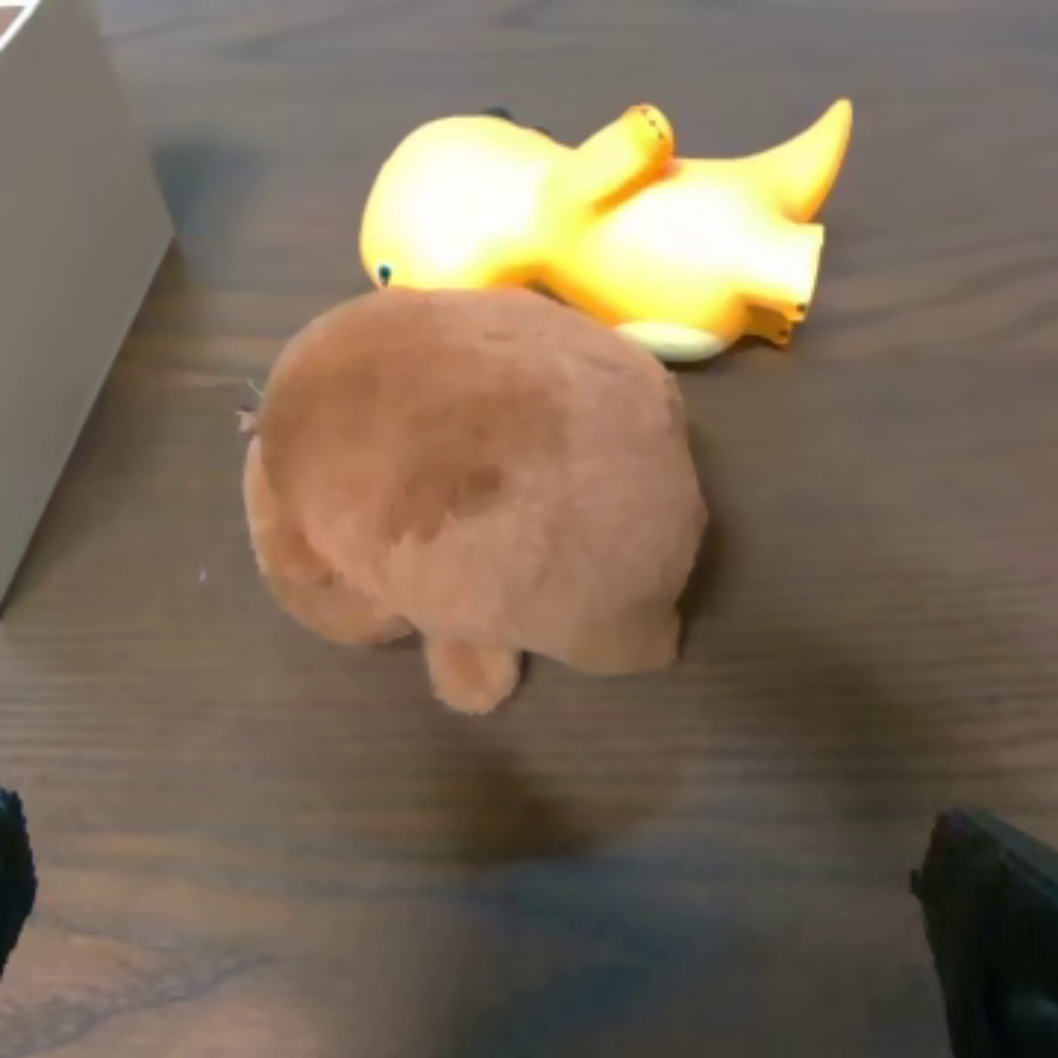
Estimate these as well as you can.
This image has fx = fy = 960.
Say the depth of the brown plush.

190 mm

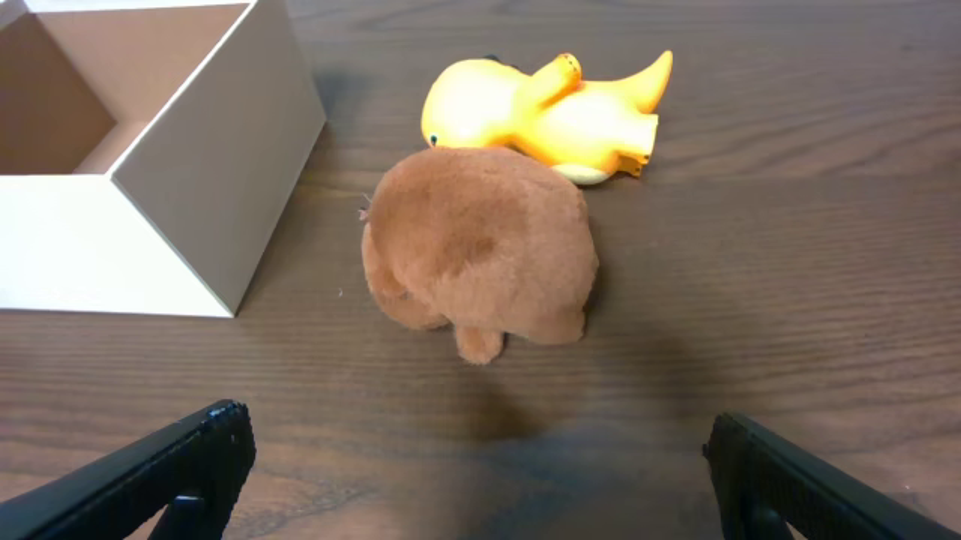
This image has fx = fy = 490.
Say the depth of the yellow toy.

268 mm

